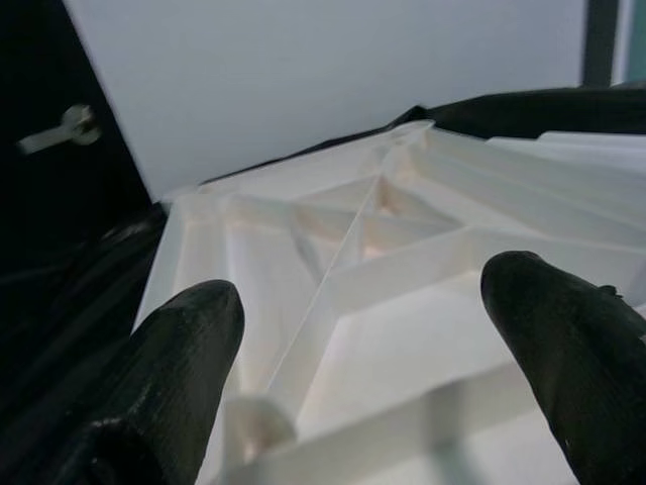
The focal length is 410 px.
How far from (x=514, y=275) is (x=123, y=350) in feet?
0.27

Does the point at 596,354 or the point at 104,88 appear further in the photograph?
the point at 104,88

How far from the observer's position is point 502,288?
3.77 inches

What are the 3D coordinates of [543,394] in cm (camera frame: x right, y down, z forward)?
(4.3, 3.0, 8.1)

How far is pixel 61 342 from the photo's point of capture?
0.30 metres

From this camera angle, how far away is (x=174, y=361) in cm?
6.8

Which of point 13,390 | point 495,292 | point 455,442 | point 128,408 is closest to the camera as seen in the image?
point 128,408

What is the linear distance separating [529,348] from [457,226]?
158mm

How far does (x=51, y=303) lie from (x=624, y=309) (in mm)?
425

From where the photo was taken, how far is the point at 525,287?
87mm

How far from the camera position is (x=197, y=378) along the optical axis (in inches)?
2.91

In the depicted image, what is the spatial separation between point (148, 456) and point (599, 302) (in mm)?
77

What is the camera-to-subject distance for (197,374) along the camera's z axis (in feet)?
0.24

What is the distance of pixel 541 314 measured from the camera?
0.263ft

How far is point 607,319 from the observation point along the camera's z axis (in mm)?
67

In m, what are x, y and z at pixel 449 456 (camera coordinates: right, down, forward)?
(0.040, 0.070, 0.134)

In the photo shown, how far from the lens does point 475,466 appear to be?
0.13m

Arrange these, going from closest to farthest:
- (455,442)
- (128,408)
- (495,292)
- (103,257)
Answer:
1. (128,408)
2. (495,292)
3. (455,442)
4. (103,257)

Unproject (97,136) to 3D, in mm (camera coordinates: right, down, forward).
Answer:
(-340, -155, 606)

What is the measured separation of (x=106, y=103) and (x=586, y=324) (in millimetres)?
646

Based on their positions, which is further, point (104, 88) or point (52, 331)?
point (104, 88)

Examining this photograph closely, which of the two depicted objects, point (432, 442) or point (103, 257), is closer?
point (432, 442)

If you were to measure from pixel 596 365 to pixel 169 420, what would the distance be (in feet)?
0.22
